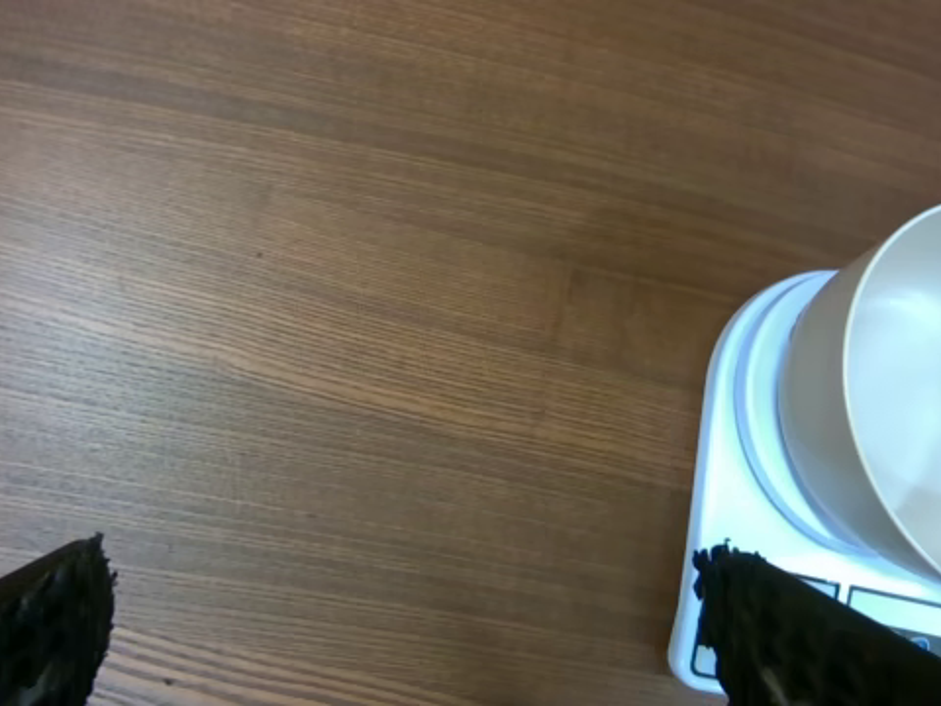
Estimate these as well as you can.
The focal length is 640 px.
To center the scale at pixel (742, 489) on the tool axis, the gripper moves 15.6 cm right and 12.2 cm down.
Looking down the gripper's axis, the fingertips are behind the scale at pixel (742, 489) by 17.7 cm.
